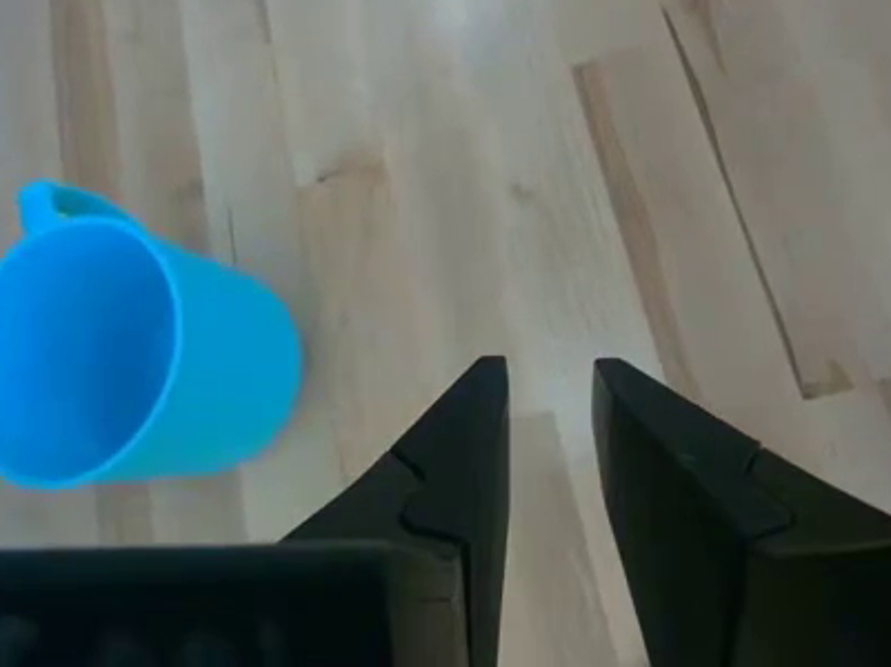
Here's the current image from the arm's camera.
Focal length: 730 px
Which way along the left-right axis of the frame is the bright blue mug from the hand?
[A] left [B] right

[A]

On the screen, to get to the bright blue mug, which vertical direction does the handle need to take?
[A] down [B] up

[A]

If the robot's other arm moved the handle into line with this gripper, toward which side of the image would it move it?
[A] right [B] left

[A]

